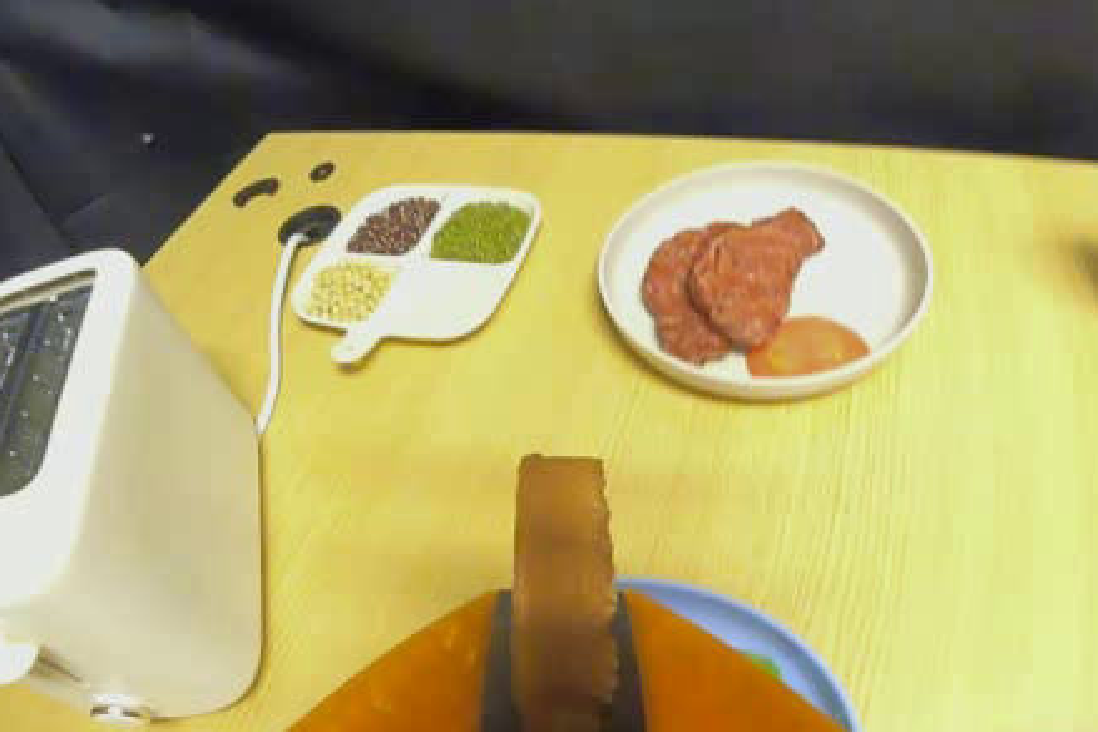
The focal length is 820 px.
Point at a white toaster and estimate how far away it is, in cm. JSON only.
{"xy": [66, 520], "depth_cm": 24.4}
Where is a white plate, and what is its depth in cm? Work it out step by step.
Location: (868, 269)
Edge pixels: (597, 282), (931, 282)
Apparent size = 931 - 597 = 334 px
True size ≈ 20.5 cm
Distance from the camera = focal length · true size / apparent size = 820 · 20.5 / 334 = 50.3 cm
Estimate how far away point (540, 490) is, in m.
0.143
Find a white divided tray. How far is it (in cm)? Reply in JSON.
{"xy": [444, 294], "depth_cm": 52.4}
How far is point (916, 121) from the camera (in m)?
0.624
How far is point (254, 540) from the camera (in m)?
0.380
